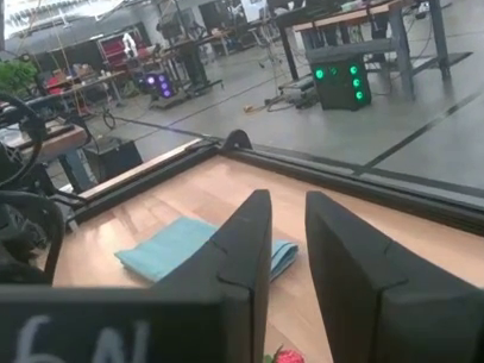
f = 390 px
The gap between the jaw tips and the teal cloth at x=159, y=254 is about 41.5 cm.
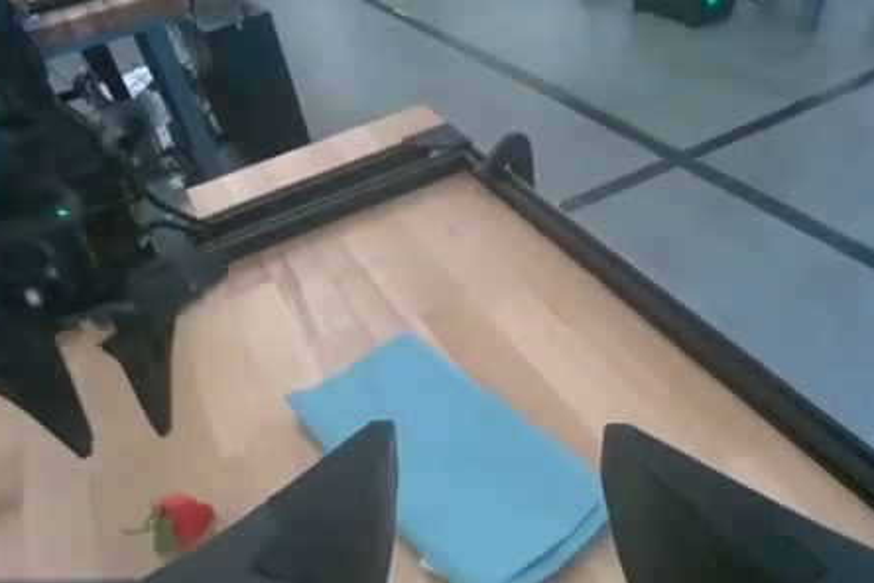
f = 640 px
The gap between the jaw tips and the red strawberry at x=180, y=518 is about 36.9 cm.
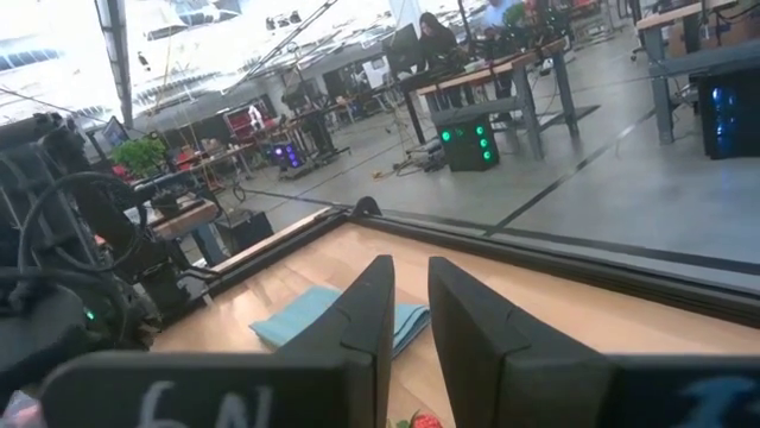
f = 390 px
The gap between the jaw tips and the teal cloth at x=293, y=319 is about 42.6 cm.
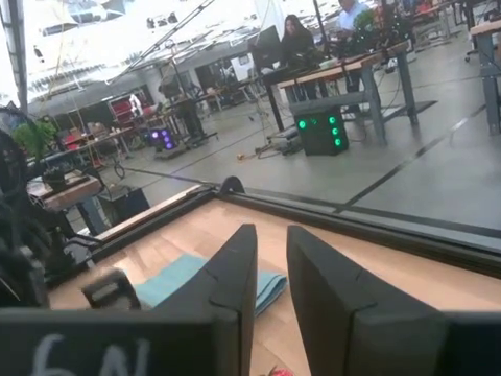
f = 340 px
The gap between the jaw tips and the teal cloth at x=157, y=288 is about 42.4 cm.
